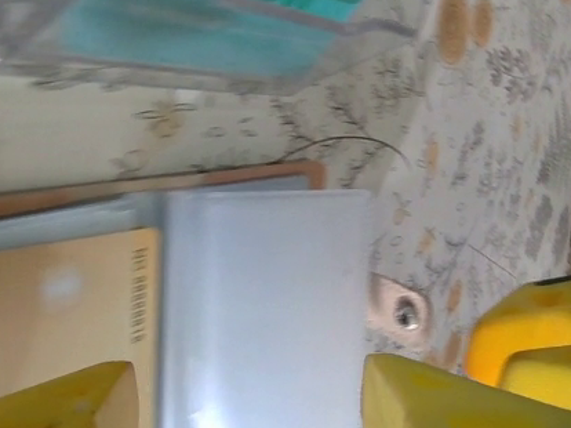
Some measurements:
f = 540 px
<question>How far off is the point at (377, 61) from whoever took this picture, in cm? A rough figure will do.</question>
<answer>23 centimetres</answer>
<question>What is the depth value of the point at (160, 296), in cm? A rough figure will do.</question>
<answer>14 centimetres</answer>
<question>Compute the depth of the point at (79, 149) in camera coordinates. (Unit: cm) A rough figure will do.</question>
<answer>13 centimetres</answer>
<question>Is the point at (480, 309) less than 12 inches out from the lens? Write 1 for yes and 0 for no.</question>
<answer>0</answer>
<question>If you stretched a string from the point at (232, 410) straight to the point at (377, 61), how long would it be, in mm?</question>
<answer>149 millimetres</answer>
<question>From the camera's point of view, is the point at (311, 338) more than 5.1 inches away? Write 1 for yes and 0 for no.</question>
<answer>1</answer>
